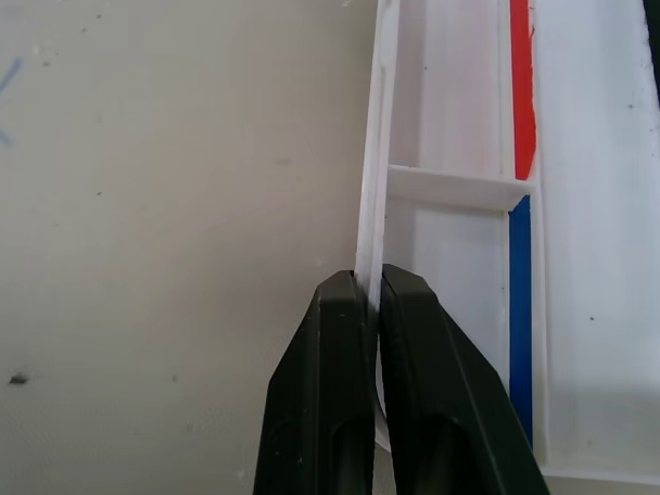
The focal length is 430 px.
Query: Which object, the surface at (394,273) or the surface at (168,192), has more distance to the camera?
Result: Of the surface at (394,273) and the surface at (168,192), the one sitting further away is the surface at (168,192).
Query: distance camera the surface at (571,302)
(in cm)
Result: From the viewpoint of this photo, the surface at (571,302) is 10.8 centimetres away.
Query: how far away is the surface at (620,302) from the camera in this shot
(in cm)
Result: The camera depth at the surface at (620,302) is 10.8 centimetres.
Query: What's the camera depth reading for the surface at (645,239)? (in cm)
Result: The distance between the lens and the surface at (645,239) is 11.3 centimetres.
